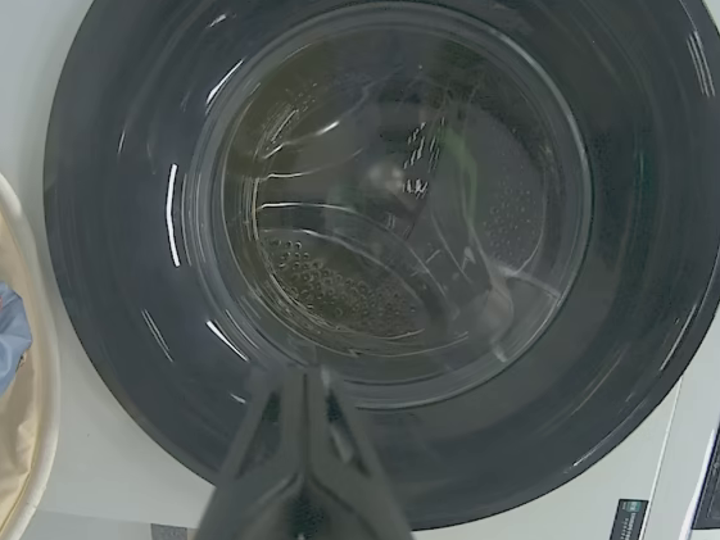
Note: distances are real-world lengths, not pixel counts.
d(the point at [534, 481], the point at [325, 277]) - 241 millimetres
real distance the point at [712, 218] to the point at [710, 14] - 132 millimetres
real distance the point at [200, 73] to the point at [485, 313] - 289 millimetres
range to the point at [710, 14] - 438 millimetres
